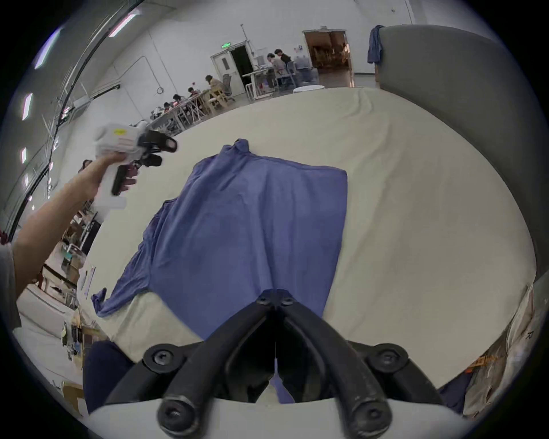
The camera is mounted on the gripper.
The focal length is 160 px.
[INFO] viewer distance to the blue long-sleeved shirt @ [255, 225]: 29.3 cm
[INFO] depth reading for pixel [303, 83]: 364.7 cm
